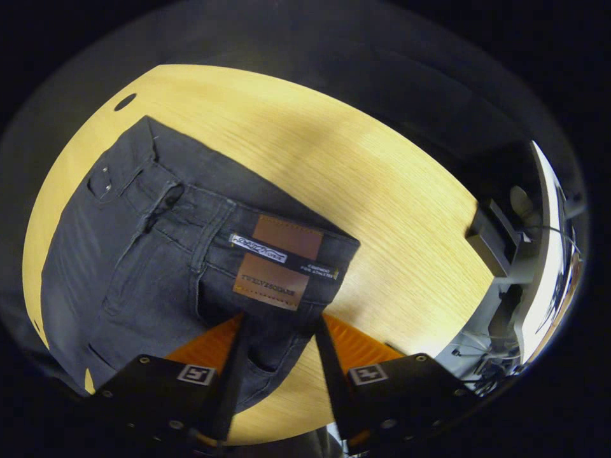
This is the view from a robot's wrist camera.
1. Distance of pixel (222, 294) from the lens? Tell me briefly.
Estimated at 12.6 centimetres.
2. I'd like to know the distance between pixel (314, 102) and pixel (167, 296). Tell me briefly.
Estimated: 26.5 centimetres.
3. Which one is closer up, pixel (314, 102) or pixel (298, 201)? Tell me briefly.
Pretty sure it's pixel (298, 201).
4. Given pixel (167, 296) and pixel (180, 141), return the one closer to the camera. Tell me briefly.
Closer: pixel (167, 296)
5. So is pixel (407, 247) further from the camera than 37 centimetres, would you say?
no
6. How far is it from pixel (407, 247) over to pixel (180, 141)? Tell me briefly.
Roughly 25.1 centimetres in a straight line.
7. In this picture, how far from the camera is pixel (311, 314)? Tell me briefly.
Roughly 12.8 centimetres.
